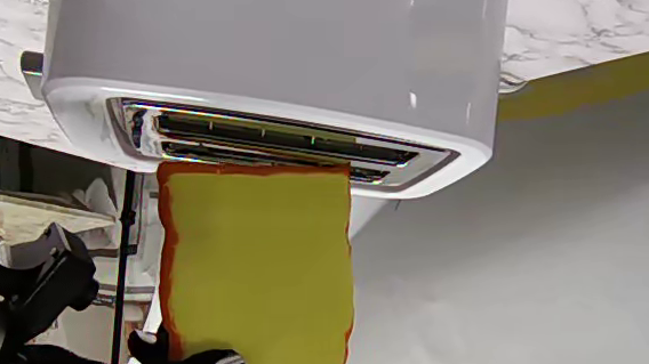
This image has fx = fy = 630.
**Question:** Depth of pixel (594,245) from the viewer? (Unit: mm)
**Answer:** 697 millimetres

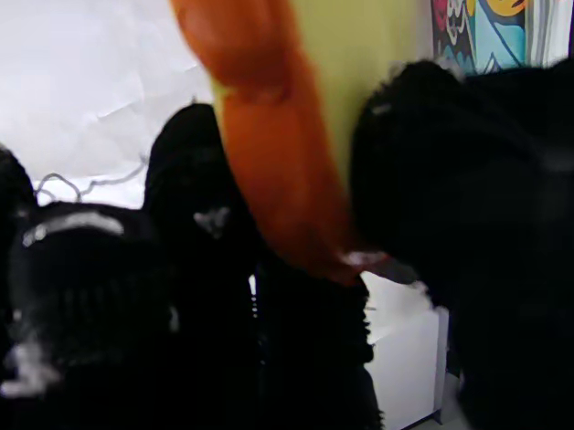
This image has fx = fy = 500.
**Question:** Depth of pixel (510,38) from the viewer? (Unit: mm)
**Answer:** 1180 millimetres

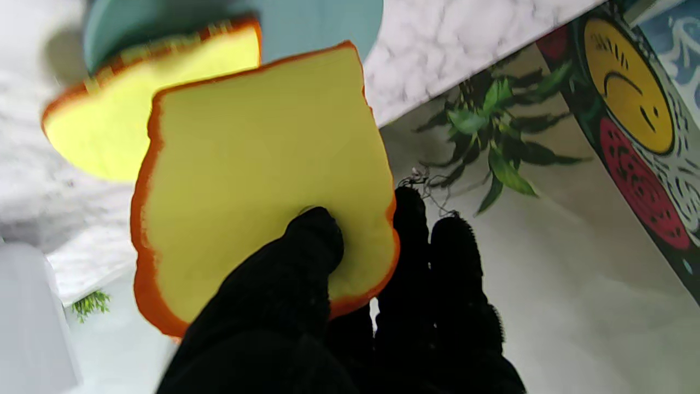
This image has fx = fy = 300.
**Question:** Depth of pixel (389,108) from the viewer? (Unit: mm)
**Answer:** 404 millimetres

